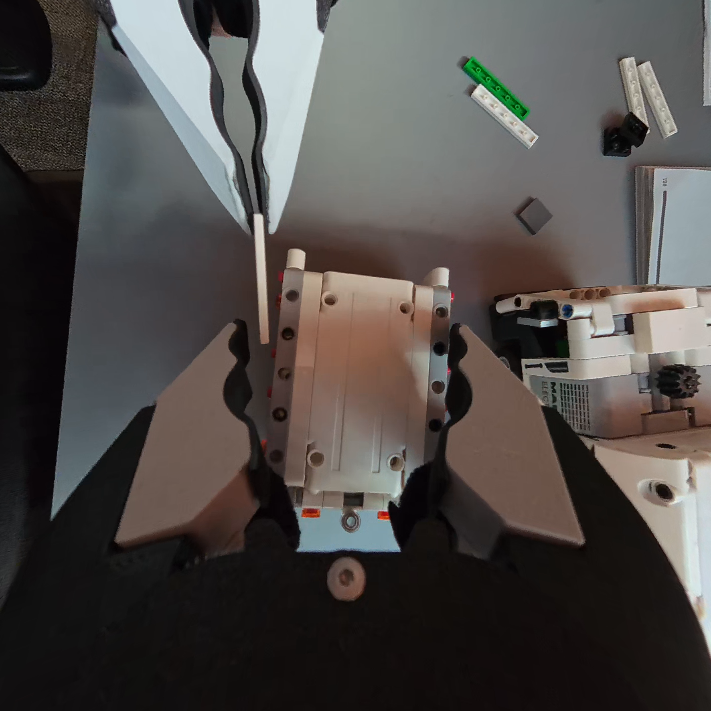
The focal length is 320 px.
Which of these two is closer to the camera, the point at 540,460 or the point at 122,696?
the point at 122,696

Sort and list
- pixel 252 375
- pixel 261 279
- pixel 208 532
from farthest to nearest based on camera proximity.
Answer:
pixel 252 375 > pixel 261 279 > pixel 208 532

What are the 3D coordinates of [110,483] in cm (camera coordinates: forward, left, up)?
(6.7, 5.2, -2.7)

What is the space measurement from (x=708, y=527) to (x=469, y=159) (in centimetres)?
20.3

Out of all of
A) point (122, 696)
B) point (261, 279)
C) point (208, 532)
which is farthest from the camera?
point (261, 279)

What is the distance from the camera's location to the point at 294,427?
0.412 feet

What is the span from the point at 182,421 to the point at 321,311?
0.07 meters

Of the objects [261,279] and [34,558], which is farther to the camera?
[261,279]

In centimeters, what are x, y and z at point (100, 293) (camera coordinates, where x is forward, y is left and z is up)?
(17.4, 14.0, 3.4)

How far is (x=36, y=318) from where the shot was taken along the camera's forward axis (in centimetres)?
19.7

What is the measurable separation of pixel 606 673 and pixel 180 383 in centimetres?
10.5

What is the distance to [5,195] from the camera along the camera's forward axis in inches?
7.44

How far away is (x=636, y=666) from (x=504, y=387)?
0.06m

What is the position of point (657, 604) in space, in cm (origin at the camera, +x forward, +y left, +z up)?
(5.1, -4.7, -3.9)

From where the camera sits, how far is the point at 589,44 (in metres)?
0.21

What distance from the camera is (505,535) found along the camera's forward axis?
0.198ft

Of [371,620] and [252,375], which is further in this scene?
[252,375]

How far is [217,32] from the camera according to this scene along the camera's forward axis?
148mm

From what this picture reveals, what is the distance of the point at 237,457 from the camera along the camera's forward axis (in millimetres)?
73

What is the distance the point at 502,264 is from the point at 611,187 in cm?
8.9

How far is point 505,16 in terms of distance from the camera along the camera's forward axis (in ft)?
0.65

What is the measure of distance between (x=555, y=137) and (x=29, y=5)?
0.36 meters

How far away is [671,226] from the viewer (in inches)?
8.09
